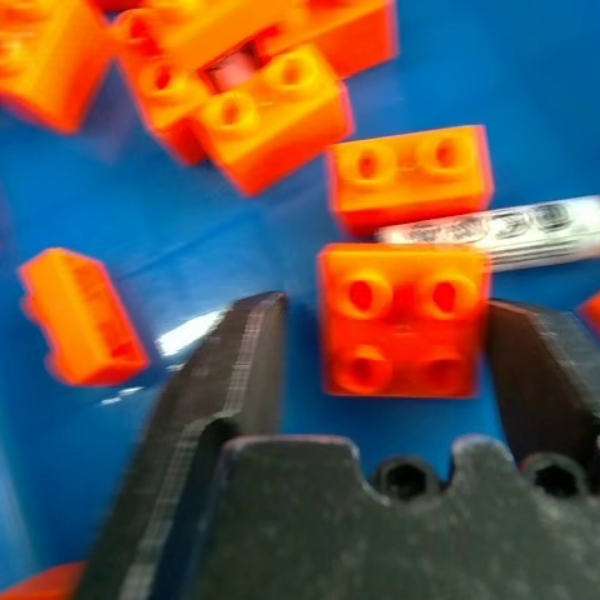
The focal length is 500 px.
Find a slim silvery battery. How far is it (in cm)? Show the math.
Position in the image: (503, 231)
Opposite edges: (495, 210), (504, 270)
Size in the image = √((504 − 495)² + (270 − 210)²) = 61 px
Real size ≈ 1.3 cm
Depth = focal length × real size / size in the image = 500 × 1.3 / 61 = 10.7 cm
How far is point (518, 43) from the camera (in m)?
0.120
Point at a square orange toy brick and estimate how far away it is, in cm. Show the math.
Position in the image: (404, 319)
Opposite edges: (320, 321), (483, 321)
Size in the image = 483 − 320 = 163 px
Real size ≈ 3.2 cm
Depth = focal length × real size / size in the image = 500 × 3.2 / 163 = 9.8 cm
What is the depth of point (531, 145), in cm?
11.3
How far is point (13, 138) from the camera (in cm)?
13.0
